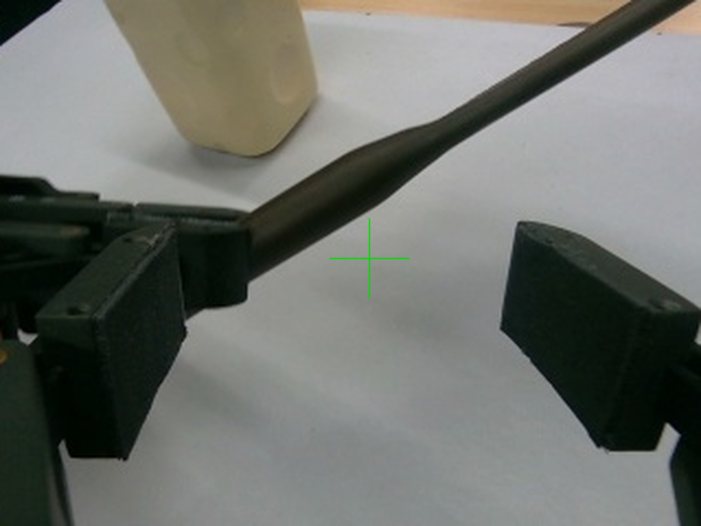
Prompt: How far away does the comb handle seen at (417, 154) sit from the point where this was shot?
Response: 143 mm

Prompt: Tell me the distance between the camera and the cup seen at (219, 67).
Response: 245 mm

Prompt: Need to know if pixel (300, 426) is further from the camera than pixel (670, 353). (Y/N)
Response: Y

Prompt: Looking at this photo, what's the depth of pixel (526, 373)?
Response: 198 mm

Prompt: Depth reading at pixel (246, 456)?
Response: 195 mm

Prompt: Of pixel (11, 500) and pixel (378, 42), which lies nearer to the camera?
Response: pixel (11, 500)

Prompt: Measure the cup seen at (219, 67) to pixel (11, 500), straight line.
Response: 240 mm

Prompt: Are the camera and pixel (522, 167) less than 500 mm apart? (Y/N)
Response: Y

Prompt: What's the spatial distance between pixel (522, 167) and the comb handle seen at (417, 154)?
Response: 143 mm

